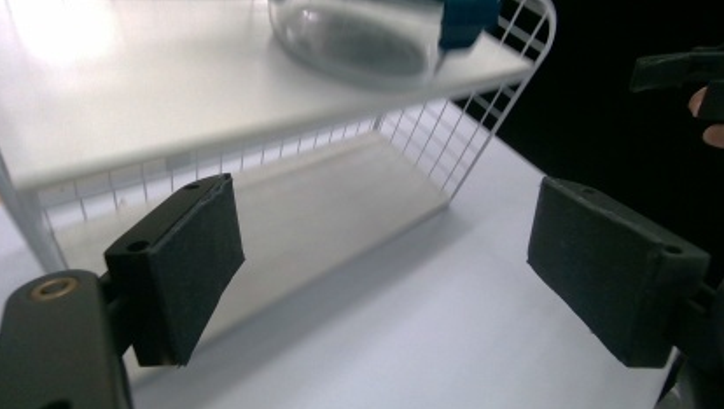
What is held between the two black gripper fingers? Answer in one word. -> Nothing
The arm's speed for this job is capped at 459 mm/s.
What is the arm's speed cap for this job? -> The arm's speed is capped at 459 mm/s.
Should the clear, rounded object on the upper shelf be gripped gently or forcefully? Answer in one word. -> Gently
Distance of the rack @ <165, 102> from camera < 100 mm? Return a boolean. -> false
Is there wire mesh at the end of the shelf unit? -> Yes, white wire mesh.
